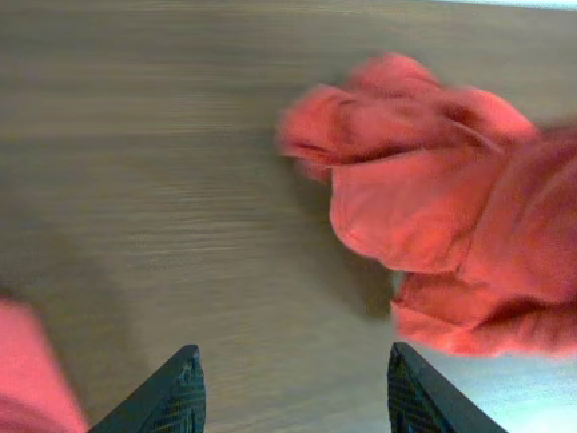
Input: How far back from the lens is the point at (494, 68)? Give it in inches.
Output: The point at (494, 68) appears at a camera distance of 18.1 inches.
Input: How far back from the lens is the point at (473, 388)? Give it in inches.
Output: The point at (473, 388) appears at a camera distance of 15.1 inches.
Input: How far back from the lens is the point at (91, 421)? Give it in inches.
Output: The point at (91, 421) appears at a camera distance of 12.6 inches.
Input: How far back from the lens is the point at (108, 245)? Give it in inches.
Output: The point at (108, 245) appears at a camera distance of 13.7 inches.
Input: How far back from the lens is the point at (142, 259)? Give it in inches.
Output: The point at (142, 259) appears at a camera distance of 13.8 inches.
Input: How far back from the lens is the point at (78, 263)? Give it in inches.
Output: The point at (78, 263) appears at a camera distance of 13.4 inches.
